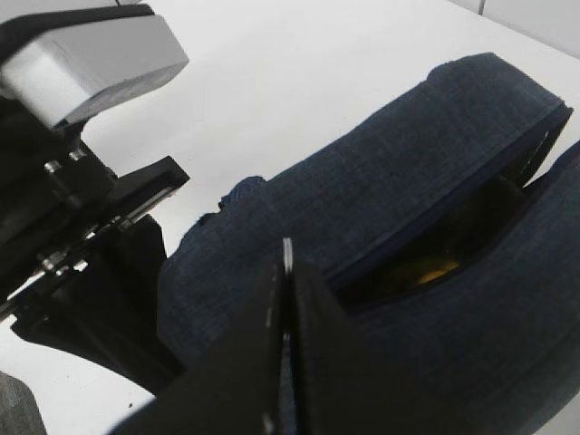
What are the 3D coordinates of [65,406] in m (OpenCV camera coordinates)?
(-0.180, 0.163, 0.356)

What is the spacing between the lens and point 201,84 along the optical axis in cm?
55.3

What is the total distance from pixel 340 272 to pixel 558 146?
1.175 feet

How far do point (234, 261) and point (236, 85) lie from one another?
0.440m

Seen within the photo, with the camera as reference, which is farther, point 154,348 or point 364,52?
point 364,52

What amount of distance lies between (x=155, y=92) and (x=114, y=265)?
0.431 meters

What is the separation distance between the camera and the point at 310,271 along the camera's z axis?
0.362 ft

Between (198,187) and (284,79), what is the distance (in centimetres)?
17.0

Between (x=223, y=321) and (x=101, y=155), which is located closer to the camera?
(x=223, y=321)

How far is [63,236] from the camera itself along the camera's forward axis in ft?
0.534

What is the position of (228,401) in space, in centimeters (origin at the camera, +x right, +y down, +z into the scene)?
(-0.9, 2.8, 6.3)

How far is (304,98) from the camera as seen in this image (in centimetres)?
50.1

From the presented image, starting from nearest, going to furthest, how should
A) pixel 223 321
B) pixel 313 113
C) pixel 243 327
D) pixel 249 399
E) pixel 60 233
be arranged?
pixel 249 399 → pixel 243 327 → pixel 223 321 → pixel 60 233 → pixel 313 113

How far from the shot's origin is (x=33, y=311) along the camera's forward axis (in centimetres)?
16.1

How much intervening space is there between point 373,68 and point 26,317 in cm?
43.6

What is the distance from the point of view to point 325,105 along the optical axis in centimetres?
48.8

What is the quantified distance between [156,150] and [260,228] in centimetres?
40.2

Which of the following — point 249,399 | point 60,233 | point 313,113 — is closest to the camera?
point 249,399

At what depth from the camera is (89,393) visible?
14.08 inches

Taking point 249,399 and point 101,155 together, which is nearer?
point 249,399

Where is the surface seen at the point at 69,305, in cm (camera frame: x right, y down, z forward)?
(-8.1, 3.8, 16.2)

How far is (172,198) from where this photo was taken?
0.456 meters

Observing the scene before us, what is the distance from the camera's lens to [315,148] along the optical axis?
45.7cm
